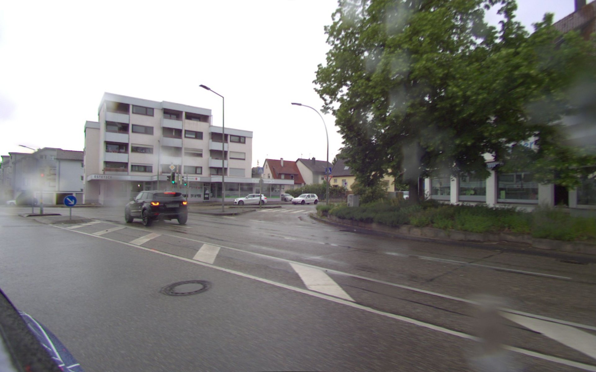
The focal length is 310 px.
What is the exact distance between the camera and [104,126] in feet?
144

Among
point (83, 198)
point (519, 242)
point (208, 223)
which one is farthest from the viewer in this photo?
point (83, 198)

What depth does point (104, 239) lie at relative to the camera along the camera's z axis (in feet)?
32.1

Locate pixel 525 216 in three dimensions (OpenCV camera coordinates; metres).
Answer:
(8.13, 1.07, 10.83)

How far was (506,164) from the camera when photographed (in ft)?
37.3

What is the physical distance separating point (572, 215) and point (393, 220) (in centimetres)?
530

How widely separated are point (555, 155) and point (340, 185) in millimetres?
48507

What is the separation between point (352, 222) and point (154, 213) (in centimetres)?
908

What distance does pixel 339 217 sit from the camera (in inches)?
624

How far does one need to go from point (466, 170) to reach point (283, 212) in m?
16.0

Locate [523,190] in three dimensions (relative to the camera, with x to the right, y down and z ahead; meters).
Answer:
(15.08, 0.34, 20.28)

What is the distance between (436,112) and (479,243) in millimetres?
4812

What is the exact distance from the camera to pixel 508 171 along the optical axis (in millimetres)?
9757

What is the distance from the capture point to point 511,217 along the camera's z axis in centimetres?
1068

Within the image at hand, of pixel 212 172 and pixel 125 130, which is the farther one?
pixel 212 172

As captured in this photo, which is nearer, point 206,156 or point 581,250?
point 581,250

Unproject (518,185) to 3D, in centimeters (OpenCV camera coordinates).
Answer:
(1514, 3, 2084)

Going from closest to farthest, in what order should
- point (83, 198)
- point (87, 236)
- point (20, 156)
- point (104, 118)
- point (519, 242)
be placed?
point (519, 242), point (87, 236), point (104, 118), point (83, 198), point (20, 156)

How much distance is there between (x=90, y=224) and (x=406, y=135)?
16.0 meters

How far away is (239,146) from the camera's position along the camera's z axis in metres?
53.1

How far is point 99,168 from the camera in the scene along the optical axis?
48.4 m

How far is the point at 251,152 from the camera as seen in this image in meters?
54.4

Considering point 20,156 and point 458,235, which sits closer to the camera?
point 458,235
